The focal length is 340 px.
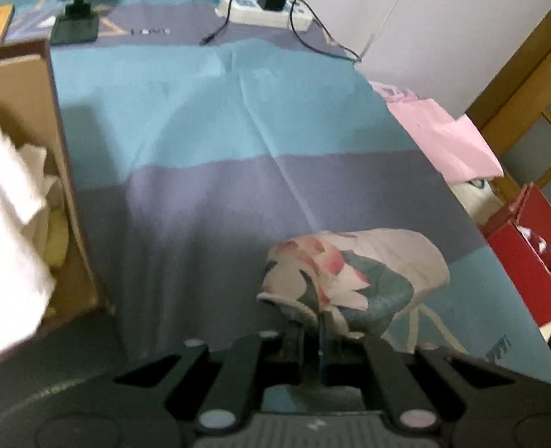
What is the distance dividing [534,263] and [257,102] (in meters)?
0.47

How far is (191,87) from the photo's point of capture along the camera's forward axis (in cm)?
34.7

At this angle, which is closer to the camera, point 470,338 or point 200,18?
point 470,338

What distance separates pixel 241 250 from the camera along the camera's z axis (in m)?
0.26

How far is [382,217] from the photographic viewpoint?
0.34m

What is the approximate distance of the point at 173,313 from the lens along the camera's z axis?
20.8 cm

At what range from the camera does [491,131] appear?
50.87 inches

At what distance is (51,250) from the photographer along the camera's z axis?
197mm

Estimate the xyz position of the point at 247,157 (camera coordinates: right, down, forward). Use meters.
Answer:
(-0.027, -0.062, 0.319)

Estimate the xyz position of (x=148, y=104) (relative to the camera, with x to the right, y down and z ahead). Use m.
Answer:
(-0.131, -0.120, 0.315)

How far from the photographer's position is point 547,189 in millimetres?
1126

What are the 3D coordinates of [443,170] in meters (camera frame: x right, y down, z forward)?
(0.309, -0.102, 0.579)

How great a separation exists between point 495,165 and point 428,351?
79.0cm

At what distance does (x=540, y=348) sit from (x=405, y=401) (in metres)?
0.41

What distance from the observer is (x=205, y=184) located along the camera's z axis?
0.925 ft

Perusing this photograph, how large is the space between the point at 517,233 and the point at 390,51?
643mm

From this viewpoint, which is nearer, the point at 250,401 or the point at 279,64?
the point at 250,401

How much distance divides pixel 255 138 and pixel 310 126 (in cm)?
8.1

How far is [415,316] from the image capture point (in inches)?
10.82

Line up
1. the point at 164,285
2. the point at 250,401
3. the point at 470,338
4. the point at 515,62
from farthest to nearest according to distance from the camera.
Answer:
the point at 515,62 → the point at 470,338 → the point at 164,285 → the point at 250,401

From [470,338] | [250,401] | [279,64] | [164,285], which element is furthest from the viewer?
[279,64]

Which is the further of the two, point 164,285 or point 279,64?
point 279,64

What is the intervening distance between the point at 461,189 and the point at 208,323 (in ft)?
2.19
